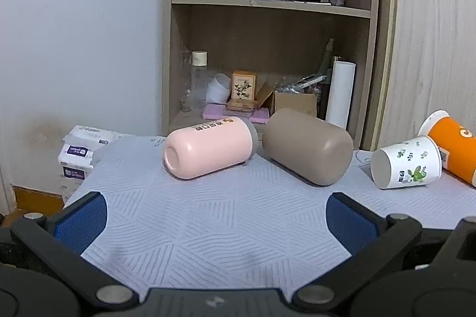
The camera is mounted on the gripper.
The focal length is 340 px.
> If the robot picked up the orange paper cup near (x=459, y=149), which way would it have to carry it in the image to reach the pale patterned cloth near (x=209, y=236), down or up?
Down
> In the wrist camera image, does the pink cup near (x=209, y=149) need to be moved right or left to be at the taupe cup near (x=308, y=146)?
Right
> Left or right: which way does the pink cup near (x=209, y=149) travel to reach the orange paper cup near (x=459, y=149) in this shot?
Right
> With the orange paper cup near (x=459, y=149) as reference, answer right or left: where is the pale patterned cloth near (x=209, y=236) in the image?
Left
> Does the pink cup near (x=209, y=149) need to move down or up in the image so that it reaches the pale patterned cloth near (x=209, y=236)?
Down
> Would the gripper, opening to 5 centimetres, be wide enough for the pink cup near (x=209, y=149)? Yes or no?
No
